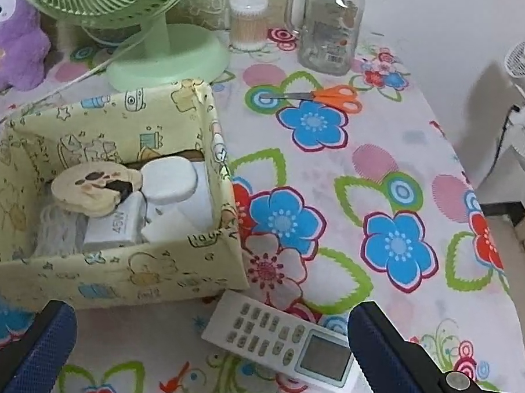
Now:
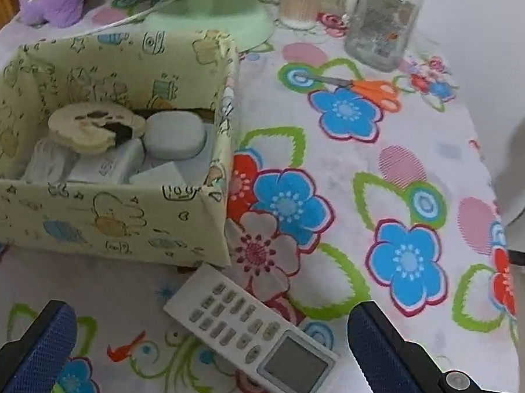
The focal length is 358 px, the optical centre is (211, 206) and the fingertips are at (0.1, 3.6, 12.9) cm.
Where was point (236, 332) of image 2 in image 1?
[269, 342]
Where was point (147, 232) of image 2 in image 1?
[177, 276]
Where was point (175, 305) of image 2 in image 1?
[211, 332]
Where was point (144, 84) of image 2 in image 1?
[131, 139]
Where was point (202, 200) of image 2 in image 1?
[224, 241]
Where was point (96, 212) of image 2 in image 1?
[131, 270]
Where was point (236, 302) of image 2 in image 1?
[262, 316]
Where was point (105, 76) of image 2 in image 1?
[94, 138]
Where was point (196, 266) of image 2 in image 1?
[219, 294]
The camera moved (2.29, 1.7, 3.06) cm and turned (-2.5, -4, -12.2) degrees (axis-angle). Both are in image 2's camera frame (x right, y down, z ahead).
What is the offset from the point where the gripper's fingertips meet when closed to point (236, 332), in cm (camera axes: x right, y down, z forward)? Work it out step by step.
In image 1: (269, 342)
Lens distortion: small
Without the rotation = (269, 342) rotated by (2.5, 4, 12.2) degrees = (265, 338)
Shift in x = 265 - 236 = 29 px
Pixels from centre = 265 - 211 = 54 px
Depth = (focal length * move right - pixels from centre * move ahead) / shift = (358 * 2.29 - 54 * 3.06) / 29 = (819.82 - 165.24) / 29 = 654.58 / 29 = 22.6 cm
Right of the camera: about 1.6 cm
Down from the camera: about 8.3 cm
Offset = (right, down, depth) - fingertips = (1.6, 8.3, 22.6) - (0.1, 3.6, 12.9) = (1.5, 4.7, 9.7) cm
Is that point where the fingertips would close? no
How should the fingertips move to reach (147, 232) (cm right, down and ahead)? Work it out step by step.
In image 1: (177, 276)
Lens distortion: small
Without the rotation = (177, 276) rotated by (2.5, 4, 12.2) degrees = (190, 254)
Shift in x = 190 - 147 = 43 px
Pixels from centre = 190 - 211 = -21 px
Depth = (focal length * move right - pixels from centre * move ahead) / shift = (358 * 2.29 - (-21) * 3.06) / 43 = (819.82 - (-64.26)) / 43 = 884.08 / 43 = 20.6 cm
Right of the camera = (x - centre x) * depth / focal length = (147 - 211) * 20.6 / 358 = -3.7 cm
Down from the camera = (y - centre y) * depth / focal length = (232 - 206) * 20.6 / 358 = 1.5 cm
Offset = (right, down, depth) - fingertips = (-3.7, 1.5, 20.6) - (0.1, 3.6, 12.9) = (-3.8, -2.1, 7.7) cm
Is that point where the fingertips would close? no
